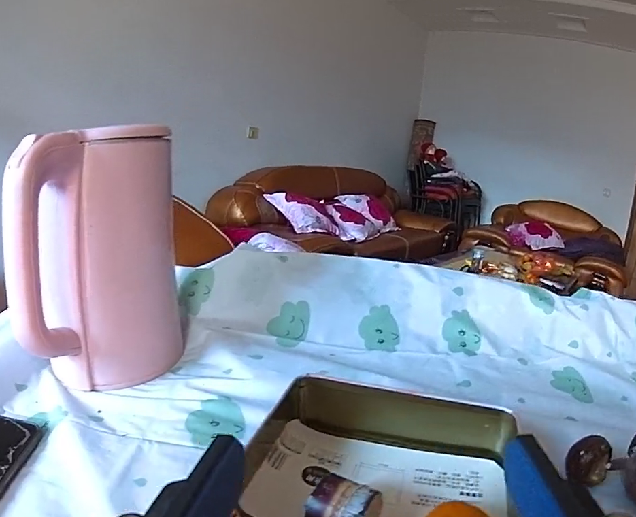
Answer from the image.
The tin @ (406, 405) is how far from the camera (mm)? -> Approximately 255 mm.
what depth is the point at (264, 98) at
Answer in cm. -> The camera is 298.9 cm from the point at (264, 98).
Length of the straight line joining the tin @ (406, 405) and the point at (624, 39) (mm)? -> Close to 4715 mm.
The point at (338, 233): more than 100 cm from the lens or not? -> yes
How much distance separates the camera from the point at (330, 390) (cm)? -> Approximately 27.0 cm.
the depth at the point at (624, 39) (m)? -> That's 2.979 m.
